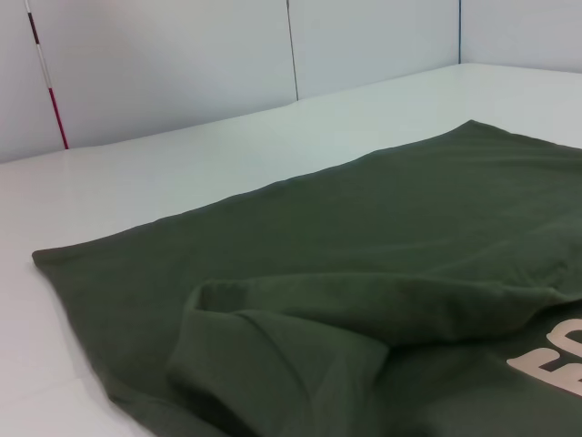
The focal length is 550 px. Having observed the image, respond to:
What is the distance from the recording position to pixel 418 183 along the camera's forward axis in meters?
0.55

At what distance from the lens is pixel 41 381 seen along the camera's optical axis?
327mm

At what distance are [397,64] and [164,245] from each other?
2.495 feet

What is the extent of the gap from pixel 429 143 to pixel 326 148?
126mm

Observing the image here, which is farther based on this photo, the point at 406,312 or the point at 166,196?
the point at 166,196

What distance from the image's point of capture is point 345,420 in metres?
0.26

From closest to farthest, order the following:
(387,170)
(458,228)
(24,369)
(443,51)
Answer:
(24,369)
(458,228)
(387,170)
(443,51)

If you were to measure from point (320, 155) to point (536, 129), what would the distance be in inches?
10.38

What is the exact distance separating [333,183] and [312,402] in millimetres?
335

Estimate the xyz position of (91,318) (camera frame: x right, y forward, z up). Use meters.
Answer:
(-0.133, 0.384, -0.066)

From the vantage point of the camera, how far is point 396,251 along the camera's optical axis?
421 millimetres

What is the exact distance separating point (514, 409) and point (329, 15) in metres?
0.85

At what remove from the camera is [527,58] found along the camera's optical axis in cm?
103.5

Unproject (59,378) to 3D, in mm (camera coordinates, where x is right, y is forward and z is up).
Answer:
(-132, 328, -92)

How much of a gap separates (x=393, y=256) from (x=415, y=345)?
4.40 inches

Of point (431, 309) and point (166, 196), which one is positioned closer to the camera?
point (431, 309)

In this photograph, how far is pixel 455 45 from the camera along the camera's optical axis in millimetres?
1146

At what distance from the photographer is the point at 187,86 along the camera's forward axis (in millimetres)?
894

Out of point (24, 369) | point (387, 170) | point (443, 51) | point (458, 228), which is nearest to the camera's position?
point (24, 369)

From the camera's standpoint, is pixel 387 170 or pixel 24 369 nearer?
pixel 24 369

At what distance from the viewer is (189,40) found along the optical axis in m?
0.87

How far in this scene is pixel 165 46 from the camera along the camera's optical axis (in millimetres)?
860

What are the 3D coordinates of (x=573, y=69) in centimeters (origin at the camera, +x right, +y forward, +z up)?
(49.8, 96.6, 26.4)
